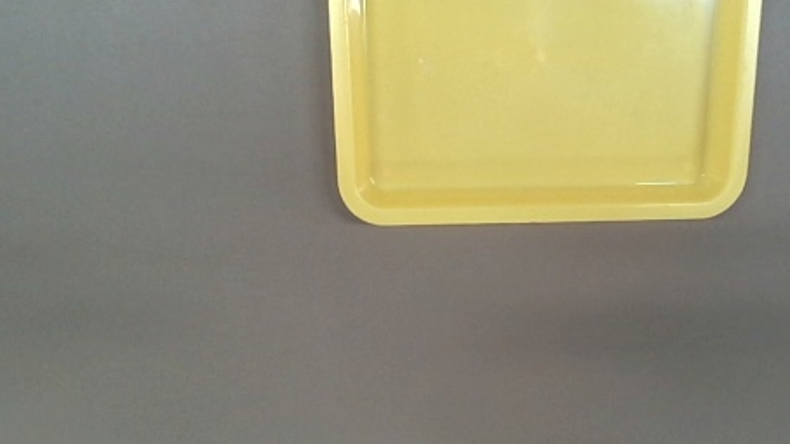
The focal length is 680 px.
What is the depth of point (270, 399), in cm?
61.2
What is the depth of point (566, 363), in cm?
61.0
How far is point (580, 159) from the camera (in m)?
0.569
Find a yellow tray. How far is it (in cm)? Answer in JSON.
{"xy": [545, 30], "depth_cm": 54.4}
